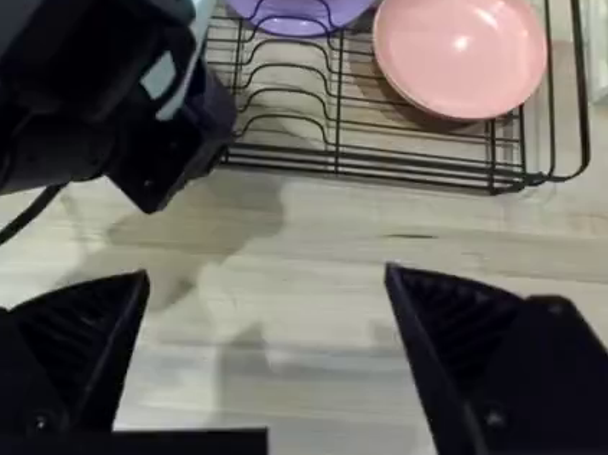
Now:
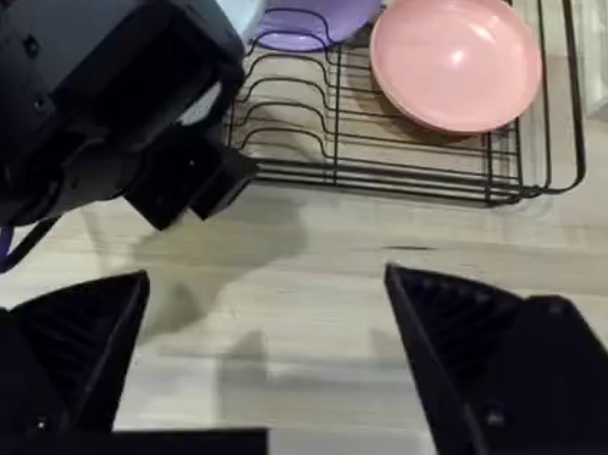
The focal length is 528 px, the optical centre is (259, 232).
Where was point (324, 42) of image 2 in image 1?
[326, 27]
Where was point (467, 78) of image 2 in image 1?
[471, 64]
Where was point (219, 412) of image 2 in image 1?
[221, 401]
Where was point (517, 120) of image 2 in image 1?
[522, 106]
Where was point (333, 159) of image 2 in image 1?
[335, 146]
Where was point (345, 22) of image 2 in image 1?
[347, 6]
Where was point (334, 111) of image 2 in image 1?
[336, 97]
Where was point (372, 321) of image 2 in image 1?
[374, 310]
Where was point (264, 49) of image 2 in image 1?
[265, 35]
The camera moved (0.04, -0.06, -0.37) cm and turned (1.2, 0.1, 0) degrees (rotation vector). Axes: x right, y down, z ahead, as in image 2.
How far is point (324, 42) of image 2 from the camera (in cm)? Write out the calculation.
Same point in image 1: (326, 27)
Lens distortion: small
Without the rotation = (326, 27) rotated by (-1.2, -0.1, 0) degrees = (325, 40)
Parallax in y = 40 - 42 = -2 px, too small to triangulate
Depth ≈ 56.5 cm
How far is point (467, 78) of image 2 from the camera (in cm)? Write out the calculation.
Same point in image 1: (471, 64)
Lens distortion: small
Without the rotation = (471, 64) rotated by (-1.2, -0.1, 0) degrees = (469, 76)
Parallax in x = 469 - 467 = 2 px, too small to triangulate
Depth ≈ 55.4 cm
